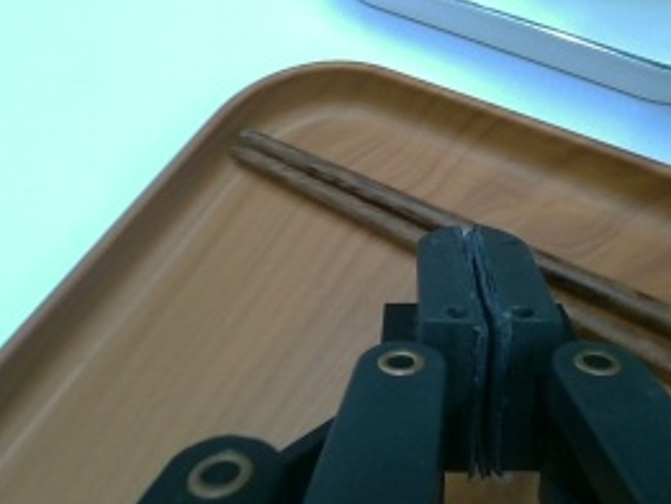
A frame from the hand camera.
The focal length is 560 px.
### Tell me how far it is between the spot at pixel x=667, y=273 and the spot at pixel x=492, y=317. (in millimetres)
About 72 millimetres.

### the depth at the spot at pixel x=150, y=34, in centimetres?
About 19.7 centimetres.

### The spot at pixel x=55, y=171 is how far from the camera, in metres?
About 0.173 metres.

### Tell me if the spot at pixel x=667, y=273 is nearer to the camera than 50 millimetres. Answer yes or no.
No.

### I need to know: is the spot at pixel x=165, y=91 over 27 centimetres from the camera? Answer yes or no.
No.

